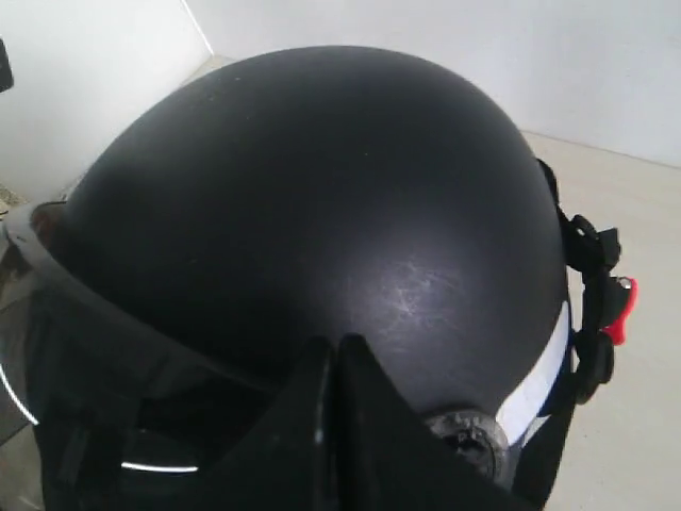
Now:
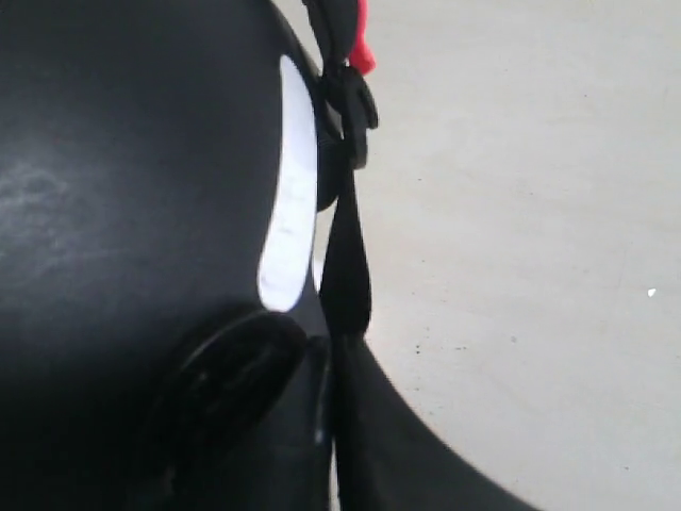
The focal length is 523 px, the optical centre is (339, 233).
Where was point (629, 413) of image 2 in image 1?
out of view
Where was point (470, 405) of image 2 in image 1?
out of view
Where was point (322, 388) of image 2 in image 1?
on the gripper
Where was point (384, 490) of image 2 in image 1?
on the gripper
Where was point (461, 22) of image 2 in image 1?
[647, 218]
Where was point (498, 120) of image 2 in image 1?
[674, 313]
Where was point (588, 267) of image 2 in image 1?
out of view
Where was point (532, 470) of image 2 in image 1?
out of view
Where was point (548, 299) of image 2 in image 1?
out of view
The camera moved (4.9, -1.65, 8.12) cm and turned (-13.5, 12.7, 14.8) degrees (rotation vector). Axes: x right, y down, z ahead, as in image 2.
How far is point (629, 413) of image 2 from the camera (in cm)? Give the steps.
Match in image 1: out of view, so can't triangulate
Estimated depth ≈ 35.3 cm
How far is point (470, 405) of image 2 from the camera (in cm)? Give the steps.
Match in image 1: out of view, so can't triangulate
Estimated depth ≈ 37.8 cm
